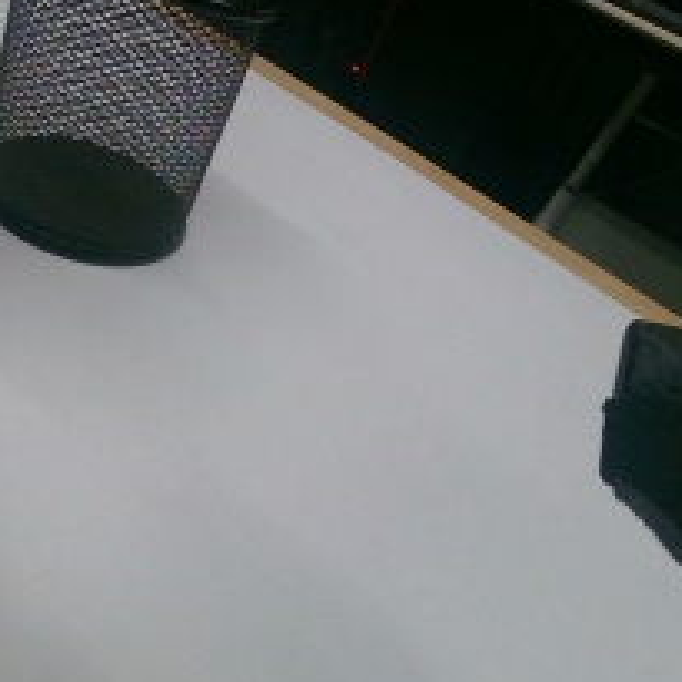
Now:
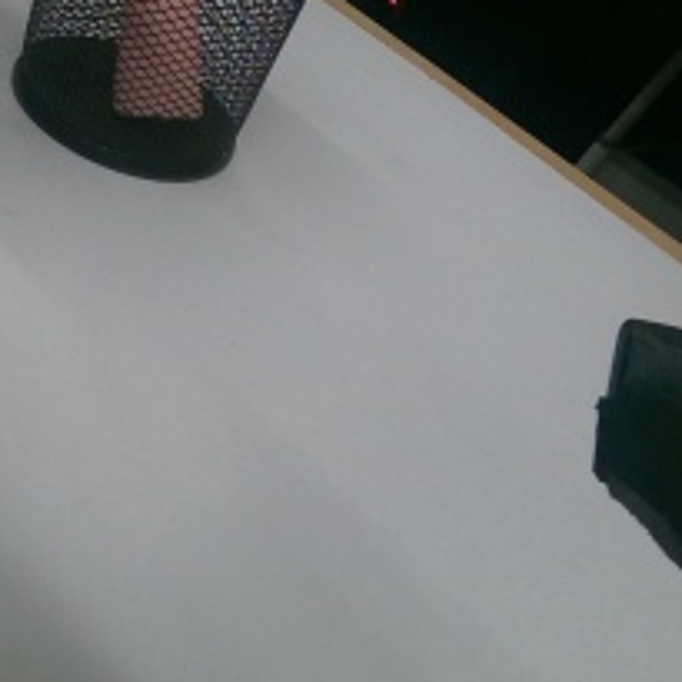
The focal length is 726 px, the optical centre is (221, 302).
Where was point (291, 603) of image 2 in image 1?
[241, 658]
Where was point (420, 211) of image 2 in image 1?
[367, 275]
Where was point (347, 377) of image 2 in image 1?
[296, 439]
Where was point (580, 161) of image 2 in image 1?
[546, 208]
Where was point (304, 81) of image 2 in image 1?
[254, 160]
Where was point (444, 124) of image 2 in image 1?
[391, 190]
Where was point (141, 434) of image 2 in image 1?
[97, 506]
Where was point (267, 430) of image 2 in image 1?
[219, 495]
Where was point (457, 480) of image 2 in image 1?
[403, 531]
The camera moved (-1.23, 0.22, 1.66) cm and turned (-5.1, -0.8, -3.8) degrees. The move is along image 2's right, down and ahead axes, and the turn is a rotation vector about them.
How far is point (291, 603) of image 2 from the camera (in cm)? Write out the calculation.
Same point in image 1: (241, 658)
Lens distortion: small
With the camera's turn undone = (241, 658) rotated by (5.1, 0.8, 3.8) degrees = (230, 582)
Disparity in x = 230 − 291 = -61 px
Pixels from centre = 230 − 221 = 9 px
Depth = (focal length × move right − pixels from centre × move ahead) / disparity = (726 × (-1.23) − 9 × 1.66) / (-61) = (-892.98 − 14.94) / (-61) = -907.92 / (-61) = 14.9 cm
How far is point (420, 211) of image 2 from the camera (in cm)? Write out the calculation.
Same point in image 1: (367, 275)
Lens distortion: small
With the camera's turn undone = (367, 275) rotated by (5.1, 0.8, 3.8) degrees = (382, 220)
Disparity in x = 382 − 420 = -38 px
Pixels from centre = 382 − 221 = 161 px
Depth = (focal length × move right − pixels from centre × move ahead) / disparity = (726 × (-1.23) − 161 × 1.66) / (-38) = (-892.98 − 267.26) / (-38) = -1160.24 / (-38) = 30.5 cm
